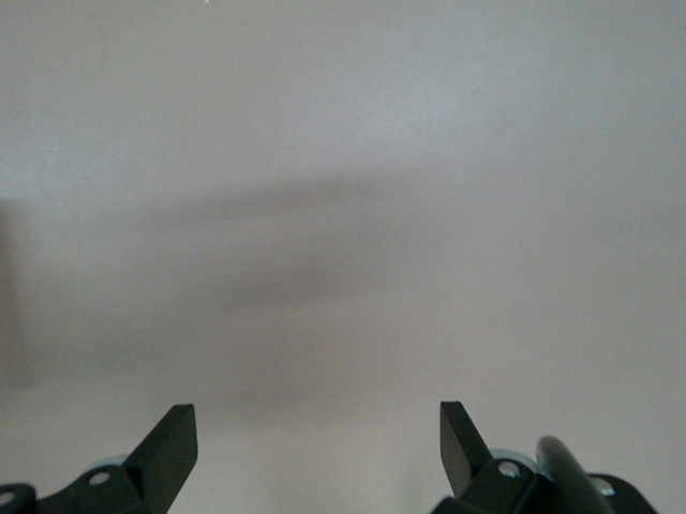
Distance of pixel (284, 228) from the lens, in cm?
About 49.5 centimeters
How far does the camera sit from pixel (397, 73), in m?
About 0.443 meters
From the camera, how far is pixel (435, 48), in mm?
About 435 millimeters
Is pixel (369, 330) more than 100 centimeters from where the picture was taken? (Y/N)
N
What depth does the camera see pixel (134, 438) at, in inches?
About 23.1 inches
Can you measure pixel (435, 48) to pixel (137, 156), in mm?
About 356 millimeters
